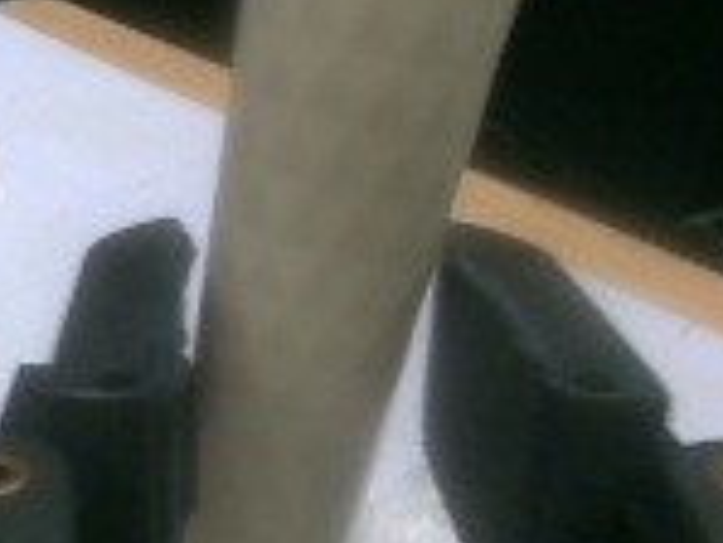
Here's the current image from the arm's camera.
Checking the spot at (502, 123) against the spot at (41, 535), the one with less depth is the spot at (41, 535).
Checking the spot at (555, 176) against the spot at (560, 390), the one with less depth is the spot at (560, 390).
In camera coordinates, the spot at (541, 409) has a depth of 8 cm.
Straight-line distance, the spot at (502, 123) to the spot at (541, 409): 196 cm.
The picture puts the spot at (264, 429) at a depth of 10 cm.
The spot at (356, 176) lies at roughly 8 cm from the camera.
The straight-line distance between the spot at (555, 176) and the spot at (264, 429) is 191 cm.
